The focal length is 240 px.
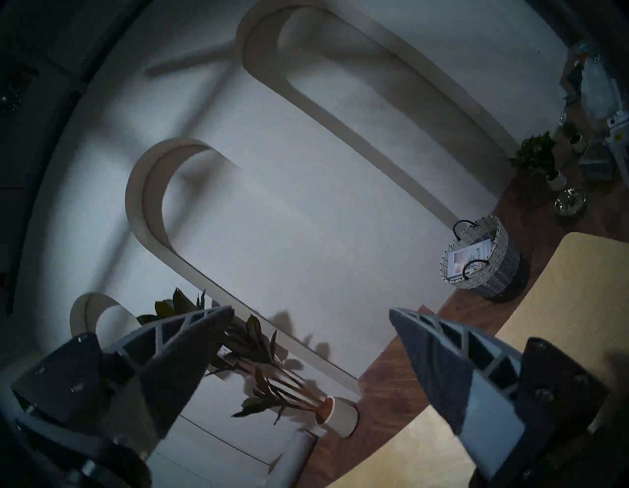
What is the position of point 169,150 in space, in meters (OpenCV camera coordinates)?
(-1.010, -0.657, 1.594)

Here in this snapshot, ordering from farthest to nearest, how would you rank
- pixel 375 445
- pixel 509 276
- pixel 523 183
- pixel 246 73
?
1. pixel 523 183
2. pixel 246 73
3. pixel 375 445
4. pixel 509 276

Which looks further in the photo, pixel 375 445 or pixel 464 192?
pixel 464 192

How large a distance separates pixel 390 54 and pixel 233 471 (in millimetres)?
3636

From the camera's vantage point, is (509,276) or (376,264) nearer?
(509,276)

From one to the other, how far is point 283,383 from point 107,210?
5.466 feet

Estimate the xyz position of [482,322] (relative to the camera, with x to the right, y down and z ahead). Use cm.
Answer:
(93.2, 43.1, 118.3)

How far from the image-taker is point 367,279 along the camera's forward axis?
1.709 meters

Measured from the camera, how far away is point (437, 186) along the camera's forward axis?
1619 mm

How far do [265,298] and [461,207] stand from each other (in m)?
1.574

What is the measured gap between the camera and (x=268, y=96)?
137.5cm

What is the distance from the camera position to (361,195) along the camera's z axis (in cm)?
145.4

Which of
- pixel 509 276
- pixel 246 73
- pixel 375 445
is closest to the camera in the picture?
pixel 509 276

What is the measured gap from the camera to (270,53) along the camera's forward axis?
1512 mm

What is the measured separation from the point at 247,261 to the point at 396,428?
1.393 metres

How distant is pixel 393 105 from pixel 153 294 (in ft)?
6.864

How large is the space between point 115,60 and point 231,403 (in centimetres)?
282.0

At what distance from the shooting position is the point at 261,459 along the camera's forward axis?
6.383ft

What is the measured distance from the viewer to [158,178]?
1.624 meters

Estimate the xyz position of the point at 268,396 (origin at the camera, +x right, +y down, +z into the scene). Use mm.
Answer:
(-258, 942, 1392)

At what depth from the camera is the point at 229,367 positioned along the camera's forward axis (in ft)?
4.869

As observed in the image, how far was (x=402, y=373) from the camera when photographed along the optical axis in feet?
4.781

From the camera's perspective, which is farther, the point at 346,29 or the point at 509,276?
the point at 346,29
